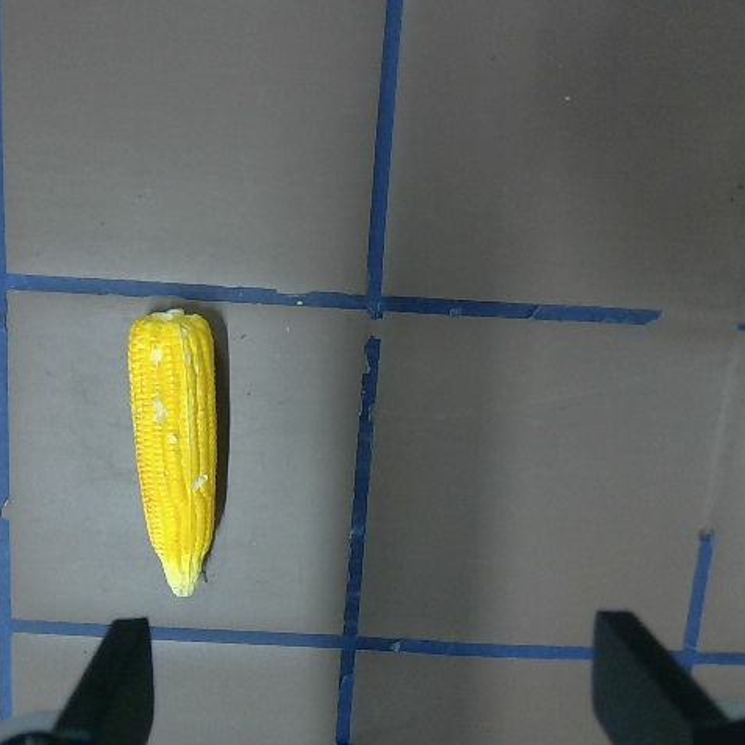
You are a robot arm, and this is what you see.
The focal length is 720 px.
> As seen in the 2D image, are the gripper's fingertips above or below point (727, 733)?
In the 2D image, the gripper's fingertips are above point (727, 733).
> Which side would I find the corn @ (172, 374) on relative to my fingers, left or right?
My answer: left.
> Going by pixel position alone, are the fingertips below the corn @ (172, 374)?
Yes.
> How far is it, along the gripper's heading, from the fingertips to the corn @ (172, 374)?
Approx. 264 millimetres.
